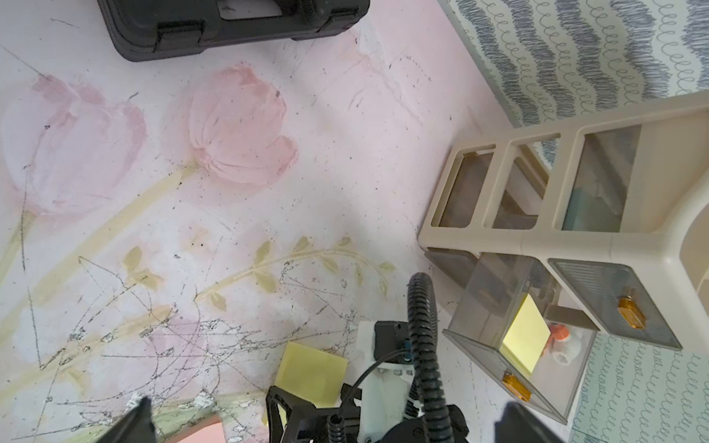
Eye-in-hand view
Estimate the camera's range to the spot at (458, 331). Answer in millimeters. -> 385mm
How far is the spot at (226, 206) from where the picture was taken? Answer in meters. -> 0.331m
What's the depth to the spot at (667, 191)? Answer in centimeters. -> 31.3cm
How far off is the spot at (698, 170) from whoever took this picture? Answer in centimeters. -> 30.4cm
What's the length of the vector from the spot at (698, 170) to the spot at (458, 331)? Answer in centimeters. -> 22.9cm
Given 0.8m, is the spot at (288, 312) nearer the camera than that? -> yes
